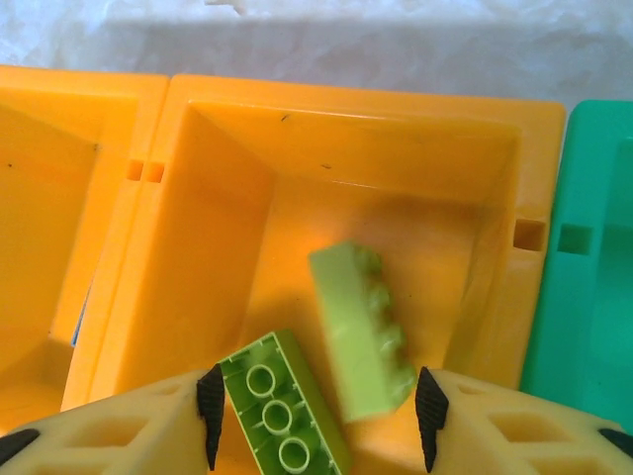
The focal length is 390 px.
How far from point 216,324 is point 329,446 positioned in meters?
0.068

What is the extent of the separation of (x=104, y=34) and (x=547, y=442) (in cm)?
30.7

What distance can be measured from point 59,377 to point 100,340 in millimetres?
132

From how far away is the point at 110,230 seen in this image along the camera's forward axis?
0.131m

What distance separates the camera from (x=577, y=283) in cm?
8.9

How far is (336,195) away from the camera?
0.187 meters

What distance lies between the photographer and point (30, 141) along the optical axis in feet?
0.650

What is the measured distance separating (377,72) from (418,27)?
3.0 centimetres

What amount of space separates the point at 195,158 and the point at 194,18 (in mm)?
145

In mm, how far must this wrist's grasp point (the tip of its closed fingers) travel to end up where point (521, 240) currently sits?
61

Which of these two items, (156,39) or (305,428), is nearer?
(305,428)

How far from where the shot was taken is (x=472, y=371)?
0.315ft

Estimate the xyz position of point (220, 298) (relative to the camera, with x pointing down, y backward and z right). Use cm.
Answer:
(2.4, -16.8, -4.2)

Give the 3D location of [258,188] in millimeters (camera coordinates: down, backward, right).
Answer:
(-25, -181, -27)

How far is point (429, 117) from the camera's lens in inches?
4.13

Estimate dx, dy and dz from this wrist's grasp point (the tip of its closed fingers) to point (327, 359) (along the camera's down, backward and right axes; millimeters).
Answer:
(19, -85, 4)

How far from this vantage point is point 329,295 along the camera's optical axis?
151 mm

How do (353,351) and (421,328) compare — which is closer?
(353,351)

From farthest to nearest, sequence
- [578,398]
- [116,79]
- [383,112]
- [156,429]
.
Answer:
[116,79] → [383,112] → [578,398] → [156,429]

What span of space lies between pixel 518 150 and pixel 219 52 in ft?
0.609

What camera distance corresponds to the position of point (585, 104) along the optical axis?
0.094 metres

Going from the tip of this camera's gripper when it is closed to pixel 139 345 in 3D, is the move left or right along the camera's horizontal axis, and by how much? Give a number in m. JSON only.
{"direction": "left", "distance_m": 0.059}

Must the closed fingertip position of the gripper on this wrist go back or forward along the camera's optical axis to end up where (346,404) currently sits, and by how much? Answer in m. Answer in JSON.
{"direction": "forward", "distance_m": 0.049}

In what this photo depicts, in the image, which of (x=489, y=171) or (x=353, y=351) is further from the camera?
(x=353, y=351)

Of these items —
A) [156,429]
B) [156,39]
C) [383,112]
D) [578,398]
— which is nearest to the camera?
[156,429]

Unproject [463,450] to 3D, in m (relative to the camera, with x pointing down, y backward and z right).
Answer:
(0.037, -0.067, 0.026)

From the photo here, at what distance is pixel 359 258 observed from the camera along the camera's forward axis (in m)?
0.154
